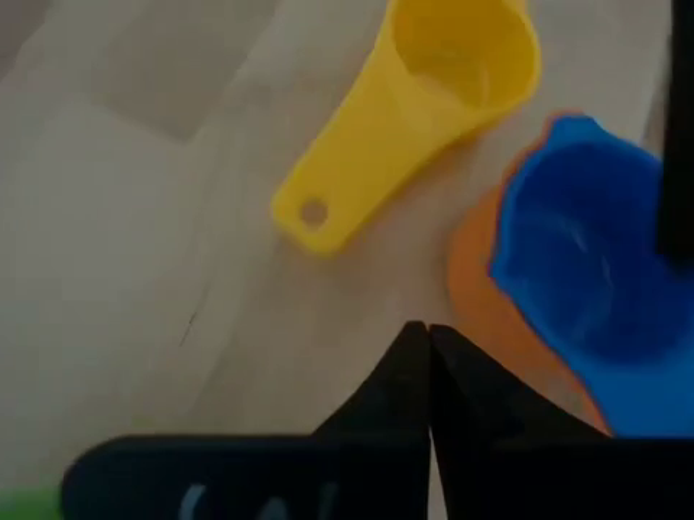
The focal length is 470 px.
Seen from the camera, the point at <259, 332> lies at a depth of 16.7 cm.
Of the point at <619, 384> and the point at <20, 293>, the one with the larger depth is the point at <20, 293>.
By my estimate, the point at <495, 413> is 6.2 cm from the camera.
